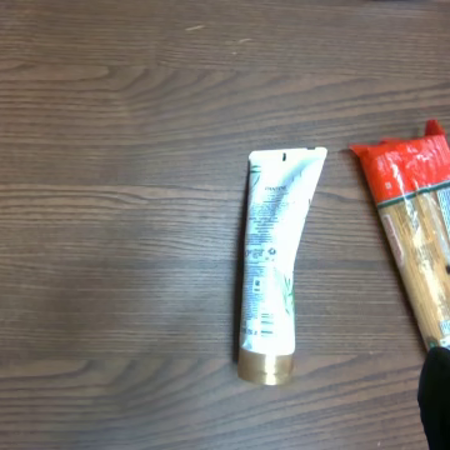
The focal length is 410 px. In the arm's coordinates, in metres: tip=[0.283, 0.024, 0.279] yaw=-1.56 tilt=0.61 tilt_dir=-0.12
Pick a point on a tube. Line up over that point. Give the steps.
Tube: pixel (285, 169)
Going straight down, the gripper lands at: (170, 309)
Error right in the picture ≈ 0.102 m
Error up in the picture ≈ 0.128 m
Picture right, in the arm's axes = (cos(yaw), sin(yaw)) = (cos(-1.56), sin(-1.56)) = (0.011, -1.000)
Picture up, in the arm's axes = (-sin(yaw), cos(yaw)) = (1.000, 0.011)
Move = error right × picture right + error up × picture up = 0.102 × (0.011, -1.000) + 0.128 × (1.000, 0.011) = (0.129, -0.101) m
Target = tip + move = (0.283, 0.024) + (0.129, -0.101) = (0.412, -0.077) m
Distance to move = √(0.129² + (-0.101)²) = 0.164 m
Lined up already (within 0.02 m)? 0.164 ≥ 0.02, so no
